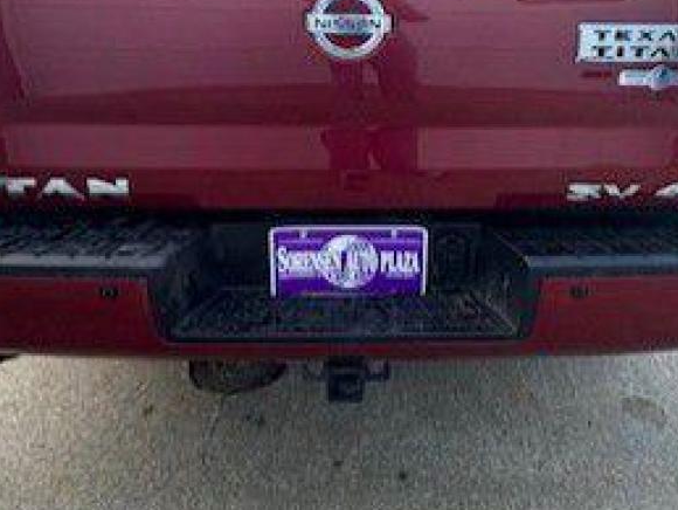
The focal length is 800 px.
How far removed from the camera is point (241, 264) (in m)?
1.99

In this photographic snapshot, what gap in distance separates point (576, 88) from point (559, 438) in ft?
4.49

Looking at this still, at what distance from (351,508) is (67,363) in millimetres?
1313

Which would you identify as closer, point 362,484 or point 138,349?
point 138,349

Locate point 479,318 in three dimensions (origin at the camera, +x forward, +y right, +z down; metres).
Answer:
(1.96, 0.34, 0.14)

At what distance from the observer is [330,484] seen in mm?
2564

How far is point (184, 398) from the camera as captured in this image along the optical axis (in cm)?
295

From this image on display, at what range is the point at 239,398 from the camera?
2.94 m

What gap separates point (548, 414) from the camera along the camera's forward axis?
282 centimetres

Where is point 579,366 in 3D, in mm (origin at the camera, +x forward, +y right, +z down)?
(3063, 902, 402)

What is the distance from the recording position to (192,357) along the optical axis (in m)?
1.94

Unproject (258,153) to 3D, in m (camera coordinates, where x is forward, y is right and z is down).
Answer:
(1.84, -0.18, -0.24)

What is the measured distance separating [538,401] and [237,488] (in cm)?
106

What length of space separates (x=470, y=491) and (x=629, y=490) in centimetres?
48

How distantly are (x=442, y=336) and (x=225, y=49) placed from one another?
32.6 inches

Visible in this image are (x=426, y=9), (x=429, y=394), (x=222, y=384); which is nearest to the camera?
(x=426, y=9)

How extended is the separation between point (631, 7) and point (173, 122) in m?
1.06

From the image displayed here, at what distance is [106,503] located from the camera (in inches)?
99.6

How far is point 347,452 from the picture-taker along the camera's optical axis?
268cm

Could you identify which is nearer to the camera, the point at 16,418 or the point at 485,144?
the point at 485,144

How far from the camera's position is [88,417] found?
2.88 m

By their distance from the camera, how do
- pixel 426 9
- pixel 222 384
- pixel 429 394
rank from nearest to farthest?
pixel 426 9 → pixel 222 384 → pixel 429 394
